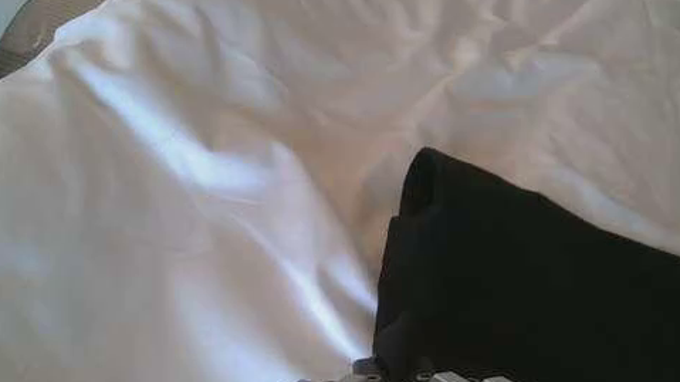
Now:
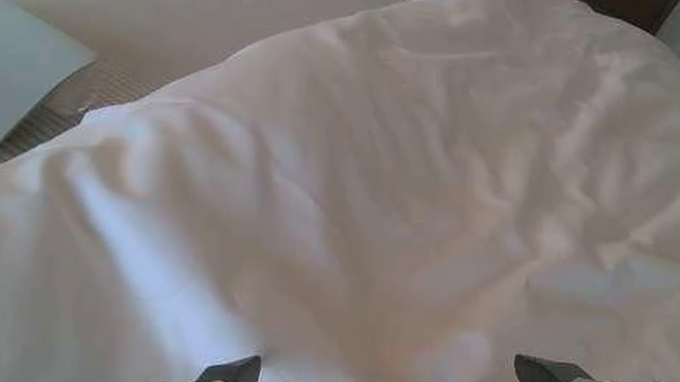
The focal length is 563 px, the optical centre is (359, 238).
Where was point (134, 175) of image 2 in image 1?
[116, 57]
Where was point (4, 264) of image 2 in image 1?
[51, 128]
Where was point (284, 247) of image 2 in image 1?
[244, 94]
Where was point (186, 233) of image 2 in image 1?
[168, 91]
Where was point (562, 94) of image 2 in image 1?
out of view
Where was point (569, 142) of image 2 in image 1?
out of view
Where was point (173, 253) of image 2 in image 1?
[163, 106]
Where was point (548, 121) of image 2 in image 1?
out of view
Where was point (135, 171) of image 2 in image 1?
[116, 54]
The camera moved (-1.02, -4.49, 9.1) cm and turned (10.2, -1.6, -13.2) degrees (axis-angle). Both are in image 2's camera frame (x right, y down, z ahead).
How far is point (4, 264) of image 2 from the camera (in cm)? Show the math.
Match in image 1: (51, 128)
Lens distortion: small
With the camera's turn undone = (51, 128) rotated by (-10.2, 1.6, 13.2) degrees = (100, 167)
Disparity in y = 167 - 264 = -97 px
Pixels from centre = 167 - 238 = -71 px
Depth = (focal length × move down - pixels from centre × move ahead) / disparity = (563 × (-4.49) - (-71) × 9.1) / (-97) = (-2527.87 - (-646.1)) / (-97) = -1881.77 / (-97) = 19.4 cm
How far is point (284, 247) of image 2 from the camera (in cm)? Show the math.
Match in image 1: (244, 94)
Lens distortion: small
With the camera's turn undone = (244, 94) rotated by (-10.2, 1.6, 13.2) degrees = (287, 177)
Disparity in y = 177 - 247 = -70 px
Pixels from centre = 177 - 238 = -61 px
Depth = (focal length × move down - pixels from centre × move ahead) / disparity = (563 × (-4.49) - (-61) × 9.1) / (-70) = (-2527.87 - (-555.1)) / (-70) = -1972.77 / (-70) = 28.2 cm
